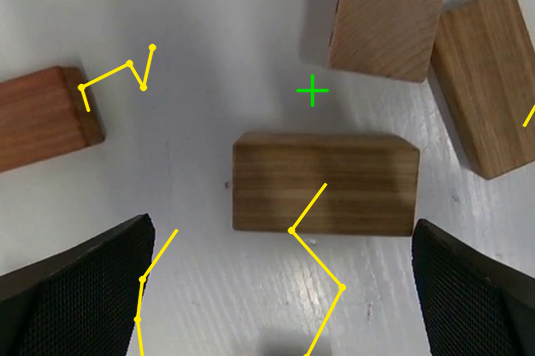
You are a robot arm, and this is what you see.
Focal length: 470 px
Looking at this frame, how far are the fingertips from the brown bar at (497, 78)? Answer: The fingertips are 3.5 inches from the brown bar at (497, 78).
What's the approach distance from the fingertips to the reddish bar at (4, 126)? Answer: 1.2 inches more.
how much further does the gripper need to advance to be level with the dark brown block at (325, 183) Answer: Something like 0.4 inches.
